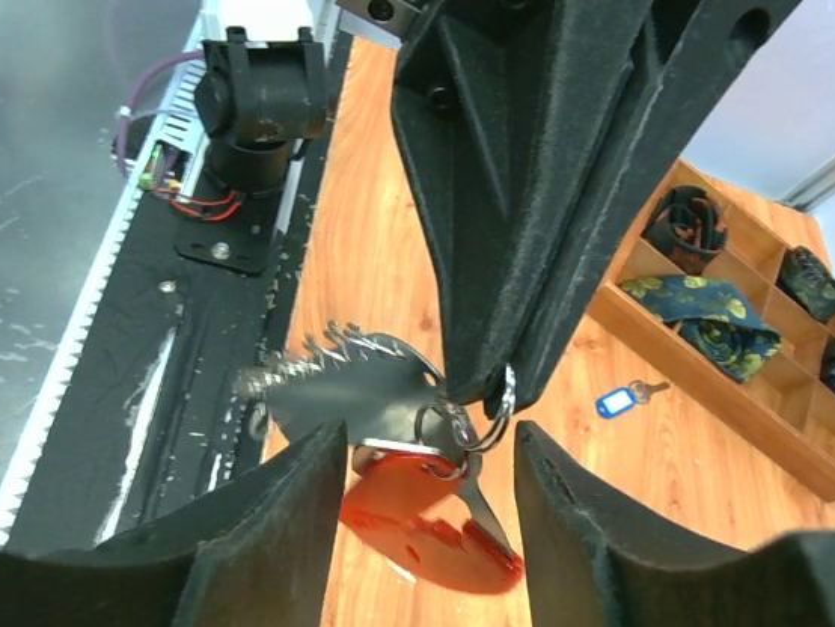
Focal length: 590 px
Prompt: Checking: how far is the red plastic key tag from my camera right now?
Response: about 12.9 centimetres

